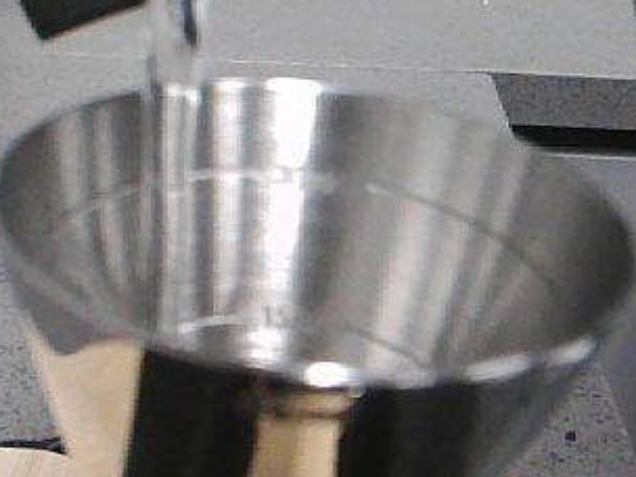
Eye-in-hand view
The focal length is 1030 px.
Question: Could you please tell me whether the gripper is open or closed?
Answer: I can't tell; the gripper isn't clearly visible.

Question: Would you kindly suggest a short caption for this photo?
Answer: Clear liquid pouring into a metal measuring cup

Question: i need the depth for the steel jigger located at (310, 237)
[centimetres]
Answer: Roughly 10.5 cm.

Question: Roughly how far is the spot at (32, 40) from the steel jigger located at (310, 237) in the actual scene, in centimetres?
Answer: Somewhere around 68.1 cm.

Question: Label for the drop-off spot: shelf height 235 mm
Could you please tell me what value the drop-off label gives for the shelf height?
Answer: 235 mm

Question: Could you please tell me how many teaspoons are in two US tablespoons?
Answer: Six teaspoons

Question: For this image, determine the depth of the spot at (289, 95). [centimetres]
Answer: About 9.6 cm.

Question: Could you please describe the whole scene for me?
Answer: A shiny metal cup with measuring lines on its inside wall is seen up close, with a stream of clear liquid running down into it from above. Behind and around it are grey surfaces, some of them speckled, and the image is slightly blurry.

